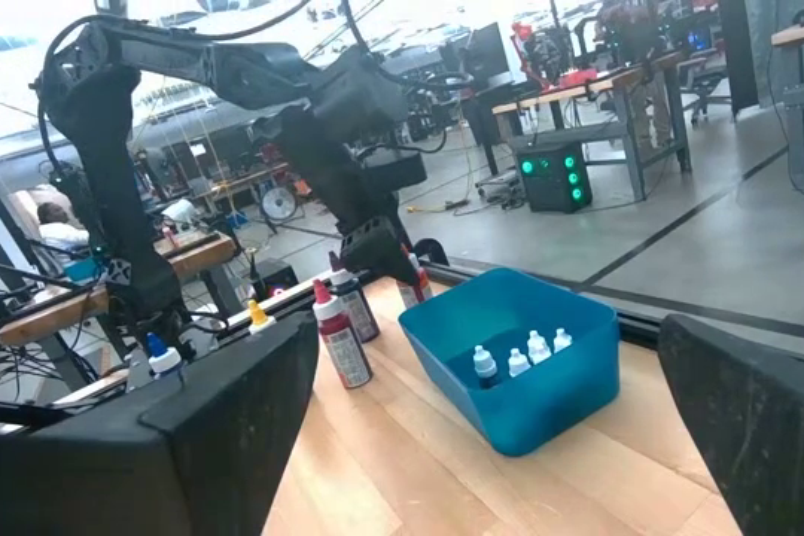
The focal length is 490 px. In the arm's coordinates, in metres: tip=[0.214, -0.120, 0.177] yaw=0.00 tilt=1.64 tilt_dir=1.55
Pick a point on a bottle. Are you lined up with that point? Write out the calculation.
Bottle: pixel (346, 350)
Where the gripper would land if lowered straight down: below the picture
Error right in the picture ~ -0.155 m
Error up in the picture ~ 0.348 m
Picture right, in the arm's axes = (cos(yaw), sin(yaw)) = (cos(0.00), sin(0.00)) = (1.000, 0.000)
Picture up, in the arm's axes = (-sin(yaw), cos(yaw)) = (0.000, 1.000)
Move = error right * picture right + error up * picture up = -0.155 * (1.000, 0.000) + 0.348 * (0.000, 1.000) = (-0.155, 0.348) m
New position = tip + move = (0.214, -0.120) + (-0.155, 0.348) = (0.059, 0.228) m
Length of the move = sqrt((-0.155)**2 + 0.348**2) = 0.381 m
Lined up (within 0.02 m)? 0.381 >= 0.02, so no
